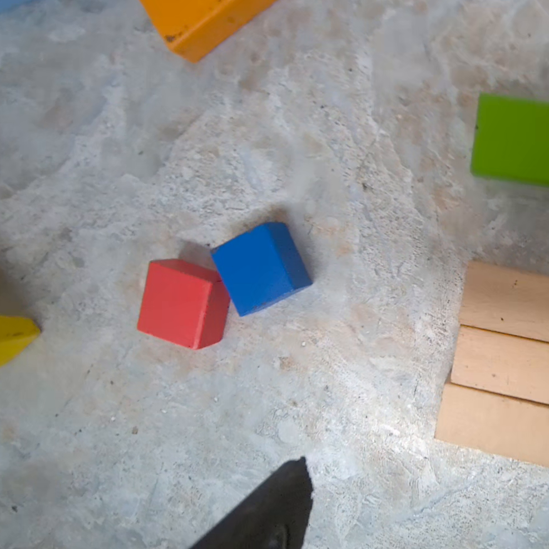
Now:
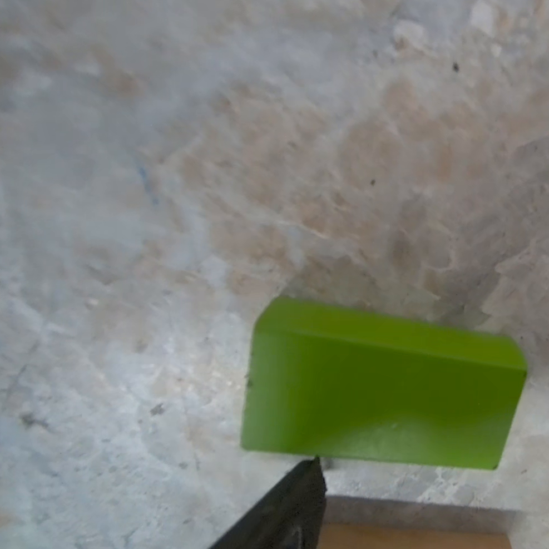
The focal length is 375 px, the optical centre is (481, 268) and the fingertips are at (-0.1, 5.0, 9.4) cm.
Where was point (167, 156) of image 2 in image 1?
[436, 37]
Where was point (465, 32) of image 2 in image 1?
out of view
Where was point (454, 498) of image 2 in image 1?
out of view
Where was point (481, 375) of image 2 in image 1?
out of view
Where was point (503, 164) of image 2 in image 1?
out of view
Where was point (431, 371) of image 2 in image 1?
out of view
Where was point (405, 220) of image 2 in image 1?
[547, 54]
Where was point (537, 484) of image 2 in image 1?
out of view
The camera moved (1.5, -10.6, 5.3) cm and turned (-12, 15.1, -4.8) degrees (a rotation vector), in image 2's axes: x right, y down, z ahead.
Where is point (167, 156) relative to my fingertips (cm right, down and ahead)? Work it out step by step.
Match in image 1: (436, 37)
Lens distortion: small, but non-square pixels can throw off triangulation
Depth by eye ≈ 7.6 cm
Right of the camera = (x - centre x) · depth / focal length = (167 - 481) · 7.6 / 375 = -6.4 cm
Down from the camera = (y - centre y) · depth / focal length = (156 - 268) · 7.6 / 375 = -2.3 cm
Offset = (right, down, depth) - fingertips = (-6.4, -2.3, 7.6) - (-0.1, 5.0, 9.4) = (-6.3, -7.3, -1.8) cm
If I closed now, would that point be between the fingertips? no
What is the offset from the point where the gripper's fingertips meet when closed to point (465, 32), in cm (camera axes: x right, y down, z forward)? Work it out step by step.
Match in image 1: out of view, so can't triangulate
Depth by eye ≈ 8.0 cm
Right of the camera ≈ -0.3 cm
Down from the camera ≈ -4.7 cm
Offset = (right, down, depth) - fingertips = (-0.3, -4.7, 8.0) - (-0.1, 5.0, 9.4) = (-0.2, -9.7, -1.4) cm
If I closed now, would that point be between the fingertips? no
